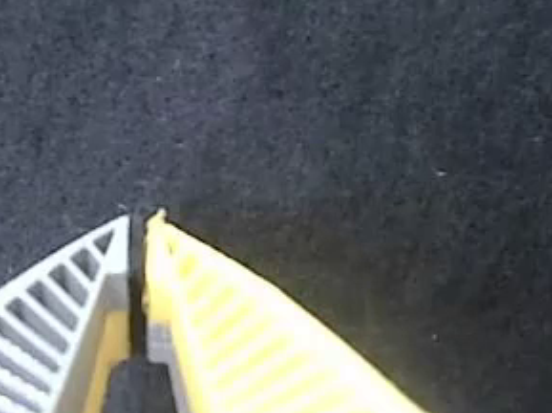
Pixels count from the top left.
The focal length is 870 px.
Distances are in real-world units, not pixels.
The direct distance between pixel [182, 318] and pixel [283, 377] works out to 1.6 cm.
The z-distance from the camera to pixel [283, 377] is 9.9 cm.
The camera sees pixel [134, 31] at a depth of 13.7 cm.
Out of pixel [182, 318] and pixel [474, 18], the one further from the camera is pixel [474, 18].
